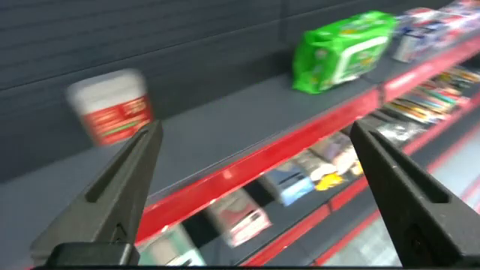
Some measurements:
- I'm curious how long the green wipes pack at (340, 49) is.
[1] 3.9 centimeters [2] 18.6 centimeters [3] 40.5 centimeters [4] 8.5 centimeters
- [2] 18.6 centimeters
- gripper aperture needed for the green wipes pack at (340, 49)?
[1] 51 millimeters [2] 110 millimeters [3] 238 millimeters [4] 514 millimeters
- [2] 110 millimeters
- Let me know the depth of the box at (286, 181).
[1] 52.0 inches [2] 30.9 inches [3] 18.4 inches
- [2] 30.9 inches
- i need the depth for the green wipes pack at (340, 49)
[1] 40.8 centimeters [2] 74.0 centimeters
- [1] 40.8 centimeters
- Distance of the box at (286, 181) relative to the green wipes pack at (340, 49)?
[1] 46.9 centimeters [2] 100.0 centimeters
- [1] 46.9 centimeters
